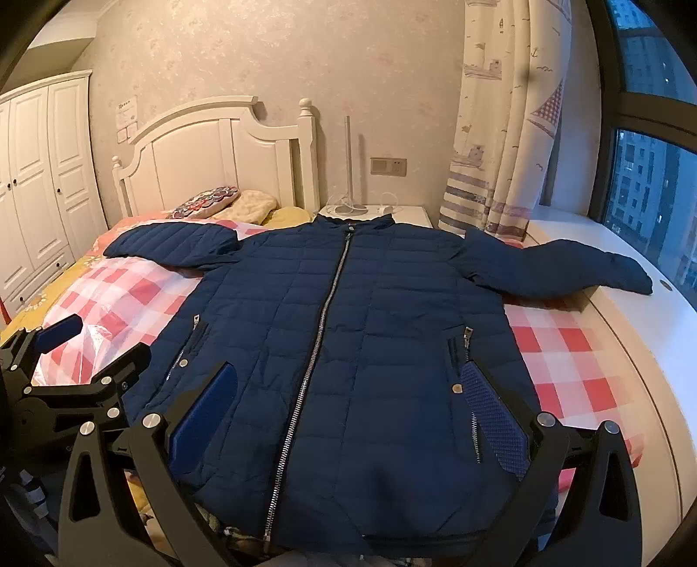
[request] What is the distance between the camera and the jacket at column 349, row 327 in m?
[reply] 0.339 m
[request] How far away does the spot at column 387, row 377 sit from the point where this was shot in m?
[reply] 0.272 m
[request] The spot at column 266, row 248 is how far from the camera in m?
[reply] 0.559 m
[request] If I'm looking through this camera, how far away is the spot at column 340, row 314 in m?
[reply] 0.364 m
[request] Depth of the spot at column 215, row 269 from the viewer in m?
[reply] 0.486 m
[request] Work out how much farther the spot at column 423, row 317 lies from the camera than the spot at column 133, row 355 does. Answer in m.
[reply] 0.230 m
